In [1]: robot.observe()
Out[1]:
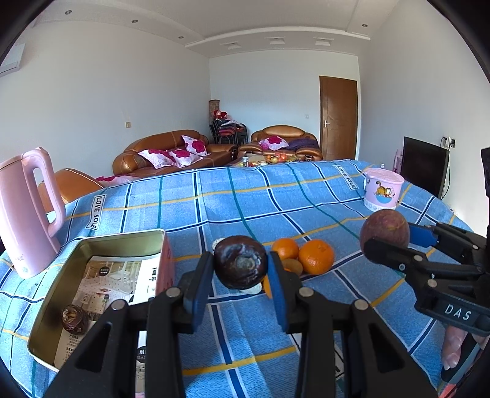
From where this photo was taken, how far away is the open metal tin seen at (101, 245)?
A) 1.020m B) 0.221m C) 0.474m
B)
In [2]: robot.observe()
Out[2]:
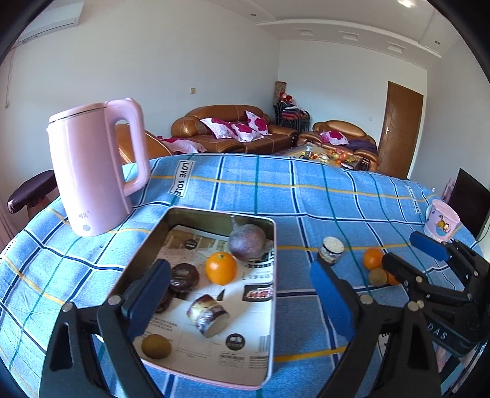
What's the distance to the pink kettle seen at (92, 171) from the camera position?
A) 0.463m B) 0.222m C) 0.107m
B)
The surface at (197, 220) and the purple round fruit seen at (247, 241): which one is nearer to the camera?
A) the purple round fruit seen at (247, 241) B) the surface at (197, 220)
A)
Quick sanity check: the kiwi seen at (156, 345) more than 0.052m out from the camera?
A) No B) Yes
B)
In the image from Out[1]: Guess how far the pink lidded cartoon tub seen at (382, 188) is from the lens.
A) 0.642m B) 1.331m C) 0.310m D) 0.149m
C)
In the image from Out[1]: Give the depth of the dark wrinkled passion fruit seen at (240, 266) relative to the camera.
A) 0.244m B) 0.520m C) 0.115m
C)
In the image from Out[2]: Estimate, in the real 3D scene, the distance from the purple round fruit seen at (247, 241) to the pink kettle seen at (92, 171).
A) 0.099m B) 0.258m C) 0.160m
B)
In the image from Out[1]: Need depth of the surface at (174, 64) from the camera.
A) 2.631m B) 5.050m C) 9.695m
A)
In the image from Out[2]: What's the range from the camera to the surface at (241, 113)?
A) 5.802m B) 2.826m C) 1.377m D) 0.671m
B)
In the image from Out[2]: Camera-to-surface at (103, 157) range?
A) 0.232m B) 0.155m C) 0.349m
A)
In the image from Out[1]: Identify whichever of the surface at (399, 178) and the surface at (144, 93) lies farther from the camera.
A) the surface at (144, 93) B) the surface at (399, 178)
A)
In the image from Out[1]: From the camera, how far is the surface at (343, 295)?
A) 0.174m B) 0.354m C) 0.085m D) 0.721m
A)
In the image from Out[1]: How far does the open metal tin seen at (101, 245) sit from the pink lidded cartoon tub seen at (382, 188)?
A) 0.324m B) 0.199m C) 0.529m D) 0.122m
C)
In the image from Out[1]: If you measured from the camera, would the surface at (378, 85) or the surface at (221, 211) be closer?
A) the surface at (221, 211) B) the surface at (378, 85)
A)
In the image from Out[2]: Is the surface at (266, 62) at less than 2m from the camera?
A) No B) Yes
A)
